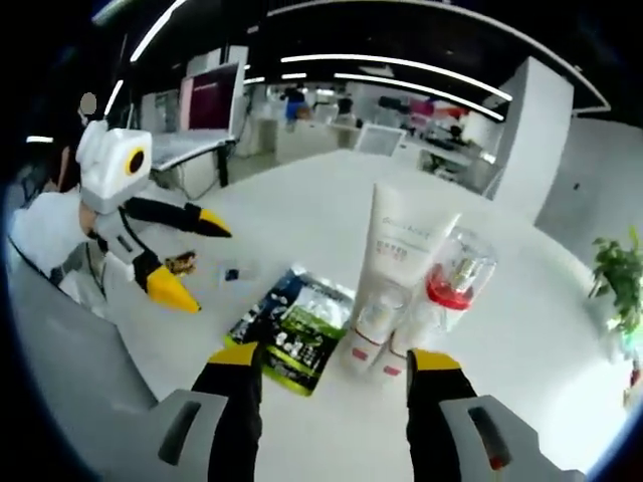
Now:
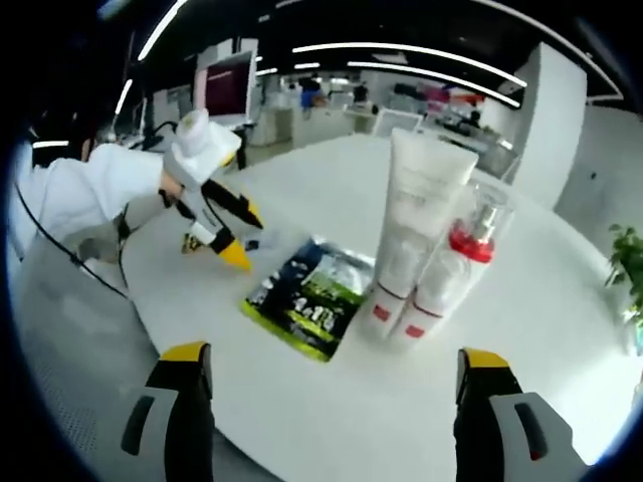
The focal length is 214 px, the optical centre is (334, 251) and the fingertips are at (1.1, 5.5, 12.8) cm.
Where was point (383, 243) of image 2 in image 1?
[361, 290]
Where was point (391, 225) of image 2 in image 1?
[370, 275]
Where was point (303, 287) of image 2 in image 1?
[283, 322]
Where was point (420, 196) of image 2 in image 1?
[401, 248]
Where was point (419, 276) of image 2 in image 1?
[396, 324]
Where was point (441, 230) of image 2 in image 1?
[420, 281]
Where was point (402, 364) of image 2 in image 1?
[380, 399]
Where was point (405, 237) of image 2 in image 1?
[384, 288]
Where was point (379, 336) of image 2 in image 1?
[357, 373]
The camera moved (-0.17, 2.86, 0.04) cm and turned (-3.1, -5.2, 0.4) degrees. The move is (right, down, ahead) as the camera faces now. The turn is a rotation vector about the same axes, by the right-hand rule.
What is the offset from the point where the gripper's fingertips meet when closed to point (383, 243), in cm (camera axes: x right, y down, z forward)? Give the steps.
In image 1: (361, 290)
Lens distortion: small
With the camera's turn undone = (361, 290) rotated by (3.1, 5.2, -0.4) degrees = (381, 278)
Disparity in y = 278 − 243 = 35 px
Pixels from centre = 278 − 251 = 27 px
Depth = (focal length × move down − pixels from centre × move ahead) ÷ disparity = (214 × 2.86 − 27 × 0.04) ÷ 35 = (612.04 − 1.08) ÷ 35 = 610.96 ÷ 35 = 17.5 cm
Right of the camera = (x − centre x) × depth ÷ focal length = (383 − 334) × 17.5 ÷ 214 = 4.0 cm
Down from the camera = (y − centre y) × depth ÷ focal length = (243 − 251) × 17.5 ÷ 214 = -0.7 cm
From the fingertips = (right, down, depth) − fingertips = (4.0, -0.7, 17.5) − (1.1, 5.5, 12.8) = (2.9, -6.2, 4.7) cm
Between the fingers? no
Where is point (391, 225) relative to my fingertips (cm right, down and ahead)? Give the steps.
In image 1: (370, 275)
Lens distortion: small
With the camera's turn undone = (370, 275) rotated by (3.1, 5.2, -0.4) degrees = (390, 263)
Disparity in y = 263 − 225 = 38 px
Pixels from centre = 263 − 251 = 12 px
Depth = (focal length × move down − pixels from centre × move ahead) ÷ disparity = (214 × 2.86 − 12 × 0.04) ÷ 38 = (612.04 − 0.48) ÷ 38 = 611.56 ÷ 38 = 16.1 cm
Right of the camera = (x − centre x) × depth ÷ focal length = (391 − 334) × 16.1 ÷ 214 = 4.3 cm
Down from the camera = (y − centre y) × depth ÷ focal length = (225 − 251) × 16.1 ÷ 214 = -2.0 cm
From the fingertips = (right, down, depth) − fingertips = (4.3, -2.0, 16.1) − (1.1, 5.5, 12.8) = (3.2, -7.5, 3.3) cm
Between the fingers? no
